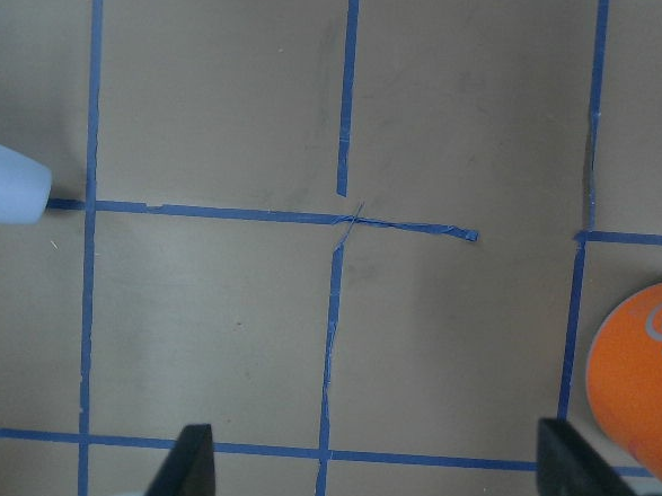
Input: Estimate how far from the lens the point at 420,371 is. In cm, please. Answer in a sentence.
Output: The z-distance from the camera to the point at 420,371 is 52.6 centimetres.
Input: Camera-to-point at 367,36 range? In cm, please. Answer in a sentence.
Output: By my estimate, the point at 367,36 is 49.3 centimetres from the camera.
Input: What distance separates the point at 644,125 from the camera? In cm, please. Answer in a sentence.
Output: The distance from the camera to the point at 644,125 comes out to 49.9 centimetres.
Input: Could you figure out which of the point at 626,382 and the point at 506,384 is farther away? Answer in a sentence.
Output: When the point at 626,382 and the point at 506,384 are compared by camera distance, the farther is the point at 506,384.
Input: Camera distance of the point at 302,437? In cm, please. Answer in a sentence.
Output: In this image, the depth of the point at 302,437 is roughly 53.4 centimetres.
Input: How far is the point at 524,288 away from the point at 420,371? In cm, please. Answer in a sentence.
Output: The vector from the point at 524,288 to the point at 420,371 has a length of 13.3 centimetres.
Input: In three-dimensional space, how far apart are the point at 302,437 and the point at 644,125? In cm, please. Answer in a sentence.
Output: The point at 644,125 lies at a distance from the point at 302,437 of about 45.4 centimetres.
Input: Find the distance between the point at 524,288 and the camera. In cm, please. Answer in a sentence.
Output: The camera sees the point at 524,288 at a depth of 51.6 centimetres.
